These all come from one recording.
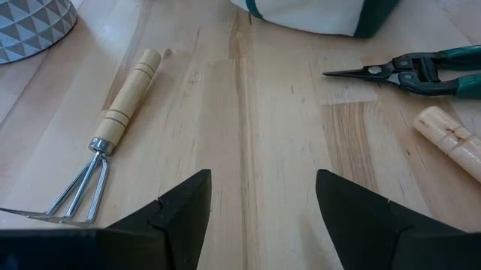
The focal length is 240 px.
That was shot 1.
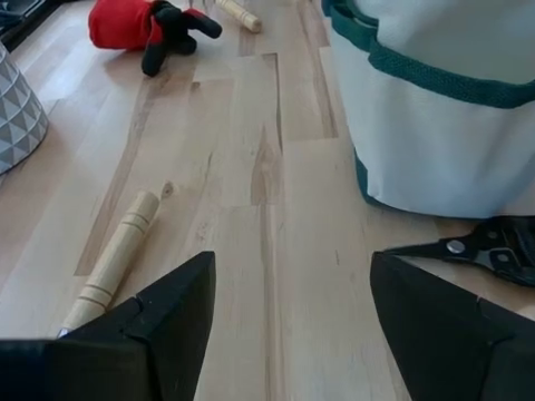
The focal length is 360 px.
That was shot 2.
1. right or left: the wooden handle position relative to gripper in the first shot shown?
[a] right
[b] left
a
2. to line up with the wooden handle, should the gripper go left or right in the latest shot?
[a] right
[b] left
b
